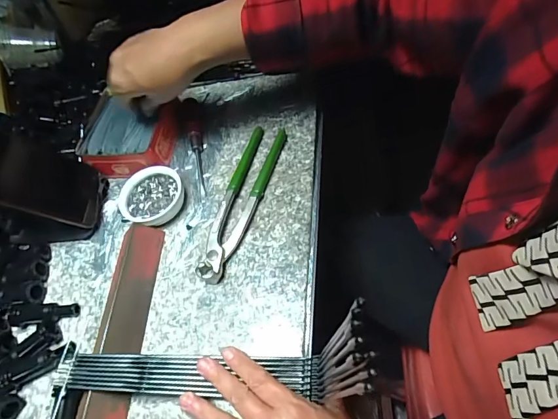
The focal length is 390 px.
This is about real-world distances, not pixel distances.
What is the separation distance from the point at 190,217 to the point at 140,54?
6.98 inches

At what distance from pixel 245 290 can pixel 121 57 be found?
267 mm

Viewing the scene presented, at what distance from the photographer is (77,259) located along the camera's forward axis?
1.470ft

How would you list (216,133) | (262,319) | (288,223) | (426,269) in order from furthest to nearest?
(426,269), (216,133), (288,223), (262,319)

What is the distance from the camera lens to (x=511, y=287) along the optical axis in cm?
26.7

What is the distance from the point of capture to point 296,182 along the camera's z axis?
443mm

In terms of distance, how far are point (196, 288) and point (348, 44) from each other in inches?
11.18

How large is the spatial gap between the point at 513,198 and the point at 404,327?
1.210 ft

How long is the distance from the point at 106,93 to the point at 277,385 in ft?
1.459

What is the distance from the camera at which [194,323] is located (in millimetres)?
380

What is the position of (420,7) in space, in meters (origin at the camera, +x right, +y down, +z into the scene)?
(0.116, -0.165, 0.320)

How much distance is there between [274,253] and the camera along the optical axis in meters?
0.402

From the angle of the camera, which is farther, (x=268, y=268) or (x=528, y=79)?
(x=268, y=268)

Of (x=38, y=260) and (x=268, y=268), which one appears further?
(x=38, y=260)

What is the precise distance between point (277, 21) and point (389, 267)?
41.2cm

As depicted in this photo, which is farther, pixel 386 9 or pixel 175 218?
pixel 175 218

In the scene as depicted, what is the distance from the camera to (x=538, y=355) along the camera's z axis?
24.5 cm

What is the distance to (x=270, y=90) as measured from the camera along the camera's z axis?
0.537m

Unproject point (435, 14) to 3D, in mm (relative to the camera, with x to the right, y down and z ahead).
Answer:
(124, -154, 309)

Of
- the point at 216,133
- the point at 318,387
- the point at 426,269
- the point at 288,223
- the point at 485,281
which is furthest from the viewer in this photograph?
the point at 426,269

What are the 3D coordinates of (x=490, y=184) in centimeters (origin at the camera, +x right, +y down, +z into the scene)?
(15.3, -1.8, 28.3)

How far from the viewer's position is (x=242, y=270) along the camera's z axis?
0.398 m

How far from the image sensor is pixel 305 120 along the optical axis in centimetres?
48.9
